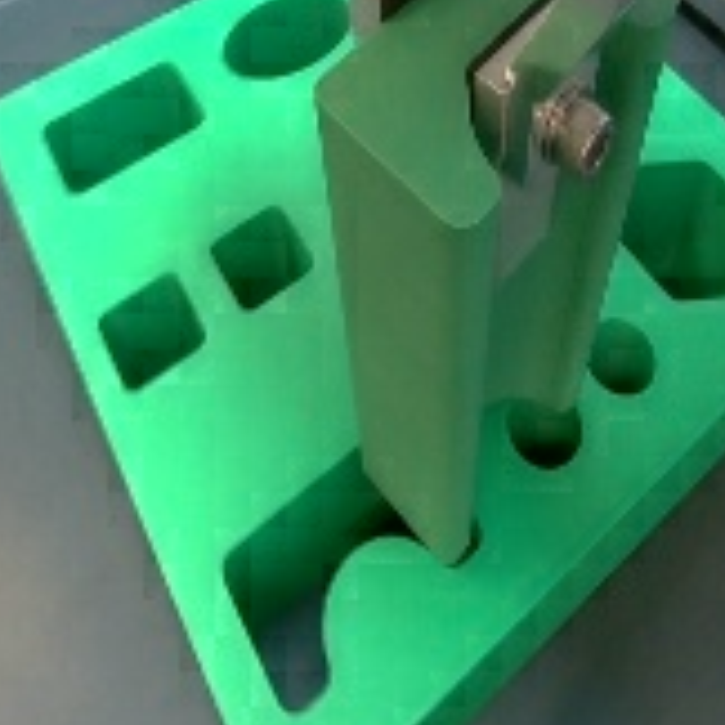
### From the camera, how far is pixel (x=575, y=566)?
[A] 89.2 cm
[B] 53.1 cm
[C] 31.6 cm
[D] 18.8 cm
[D]

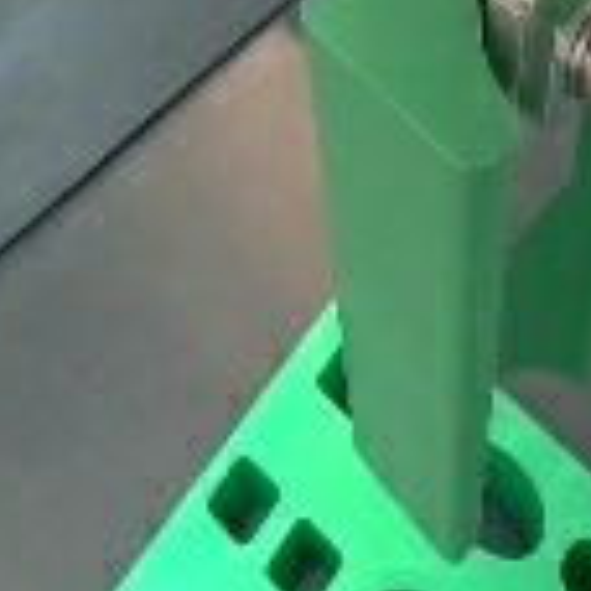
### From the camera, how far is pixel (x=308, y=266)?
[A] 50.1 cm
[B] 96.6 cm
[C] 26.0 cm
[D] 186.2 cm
[A]

